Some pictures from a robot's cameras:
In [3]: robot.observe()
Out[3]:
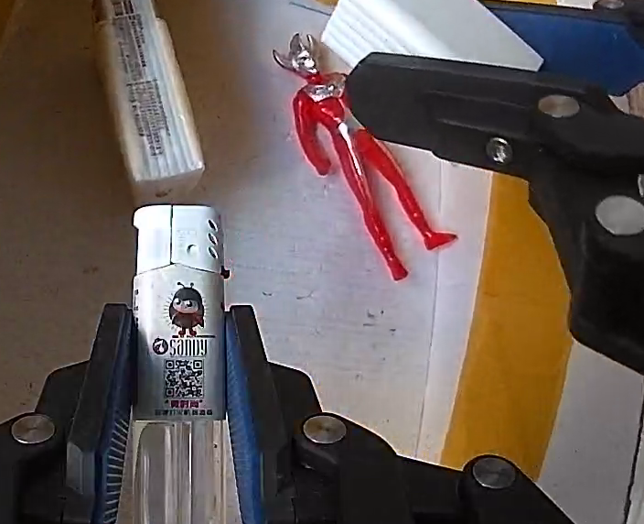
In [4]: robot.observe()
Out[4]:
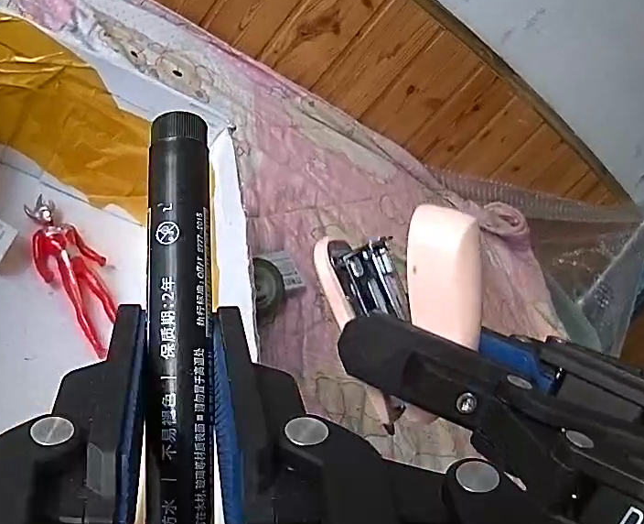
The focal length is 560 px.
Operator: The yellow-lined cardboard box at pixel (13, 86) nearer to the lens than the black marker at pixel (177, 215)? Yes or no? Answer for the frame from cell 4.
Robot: no
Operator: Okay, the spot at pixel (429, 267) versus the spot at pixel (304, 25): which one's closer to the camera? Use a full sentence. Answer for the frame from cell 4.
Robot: Checking the spot at pixel (429, 267) against the spot at pixel (304, 25), the one with less depth is the spot at pixel (429, 267).
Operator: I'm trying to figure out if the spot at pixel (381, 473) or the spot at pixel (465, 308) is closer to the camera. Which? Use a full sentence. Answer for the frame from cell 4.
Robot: Of the spot at pixel (381, 473) and the spot at pixel (465, 308), the shallower in depth is the spot at pixel (381, 473).
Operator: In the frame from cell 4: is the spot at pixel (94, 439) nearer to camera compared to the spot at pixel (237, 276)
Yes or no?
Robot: yes
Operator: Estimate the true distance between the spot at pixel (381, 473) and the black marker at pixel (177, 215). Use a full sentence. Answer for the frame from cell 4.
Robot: The actual distance between the spot at pixel (381, 473) and the black marker at pixel (177, 215) is close to 6.9 centimetres.
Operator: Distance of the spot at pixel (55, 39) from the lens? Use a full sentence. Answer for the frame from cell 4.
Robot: The photo places the spot at pixel (55, 39) at a depth of 29.0 centimetres.
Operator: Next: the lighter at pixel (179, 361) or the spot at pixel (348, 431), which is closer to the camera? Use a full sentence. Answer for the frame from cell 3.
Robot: Comparing the lighter at pixel (179, 361) with the spot at pixel (348, 431), the nearer to the camera is the spot at pixel (348, 431).
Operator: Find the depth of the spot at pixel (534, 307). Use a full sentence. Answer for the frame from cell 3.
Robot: The depth at the spot at pixel (534, 307) is 21.1 centimetres.
